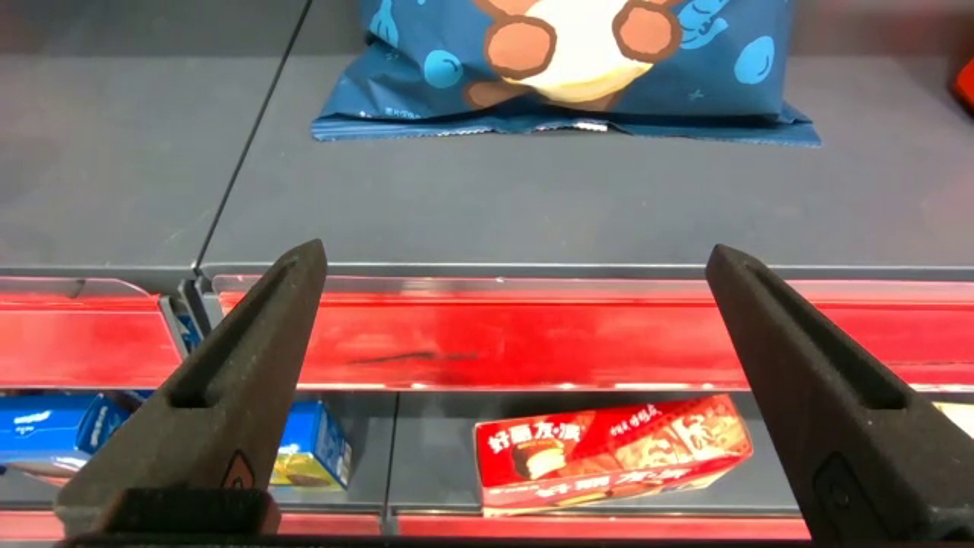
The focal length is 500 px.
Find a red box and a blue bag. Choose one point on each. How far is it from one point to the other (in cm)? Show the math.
Red box: at (611, 448), depth: about 43.3 cm
Blue bag: at (563, 61), depth: about 17.8 cm
Gap in the image plane: about 24.3 cm
Depth gap = 43.3 - 17.8 = 25.5 cm
Straight-line distance = sqrt(gap in the image plane^2 + depth gap^2) = sqrt(24.3^2 + 25.5^2) = 35.2 cm
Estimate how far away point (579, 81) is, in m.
0.184
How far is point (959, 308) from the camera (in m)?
0.171
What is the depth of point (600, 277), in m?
0.173
